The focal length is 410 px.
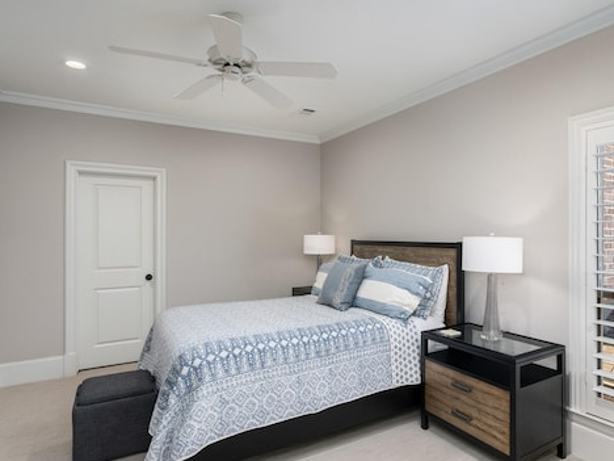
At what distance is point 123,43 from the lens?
2.94 metres

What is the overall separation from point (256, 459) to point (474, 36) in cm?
308

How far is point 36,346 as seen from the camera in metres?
4.27

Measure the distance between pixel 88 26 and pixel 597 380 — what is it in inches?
151

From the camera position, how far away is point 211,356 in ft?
7.72

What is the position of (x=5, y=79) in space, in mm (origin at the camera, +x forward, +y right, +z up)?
(3747, -2522, 1277)

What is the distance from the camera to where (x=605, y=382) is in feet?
7.40

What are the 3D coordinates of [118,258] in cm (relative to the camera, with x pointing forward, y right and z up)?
(465, -201, -30)

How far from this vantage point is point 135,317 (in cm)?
472

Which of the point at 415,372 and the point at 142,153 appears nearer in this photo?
the point at 415,372

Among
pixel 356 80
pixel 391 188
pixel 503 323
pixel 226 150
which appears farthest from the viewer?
pixel 226 150

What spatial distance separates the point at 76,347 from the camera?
14.6 ft

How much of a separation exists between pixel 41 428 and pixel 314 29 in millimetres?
3406

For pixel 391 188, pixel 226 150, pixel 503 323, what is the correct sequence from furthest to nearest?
1. pixel 226 150
2. pixel 391 188
3. pixel 503 323

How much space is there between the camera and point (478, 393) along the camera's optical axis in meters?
2.44

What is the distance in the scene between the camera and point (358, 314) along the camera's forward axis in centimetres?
310

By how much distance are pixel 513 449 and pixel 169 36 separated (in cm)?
329

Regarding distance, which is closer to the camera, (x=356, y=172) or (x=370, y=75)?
(x=370, y=75)

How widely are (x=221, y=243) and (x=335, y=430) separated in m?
2.88

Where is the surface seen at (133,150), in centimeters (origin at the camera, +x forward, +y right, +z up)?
(462, -185, 86)

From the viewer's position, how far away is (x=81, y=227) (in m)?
4.50

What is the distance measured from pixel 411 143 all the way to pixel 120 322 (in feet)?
11.9
